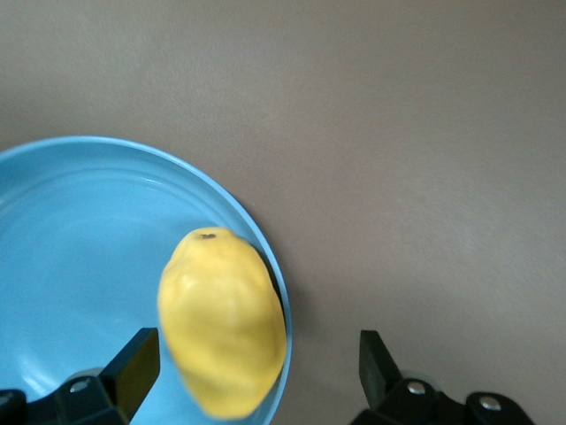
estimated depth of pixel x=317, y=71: 186 millimeters.
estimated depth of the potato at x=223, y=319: 142 millimeters.
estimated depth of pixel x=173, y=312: 144 millimeters.
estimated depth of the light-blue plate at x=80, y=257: 188 millimeters.
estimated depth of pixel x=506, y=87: 188 millimeters.
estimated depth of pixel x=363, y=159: 189 millimeters.
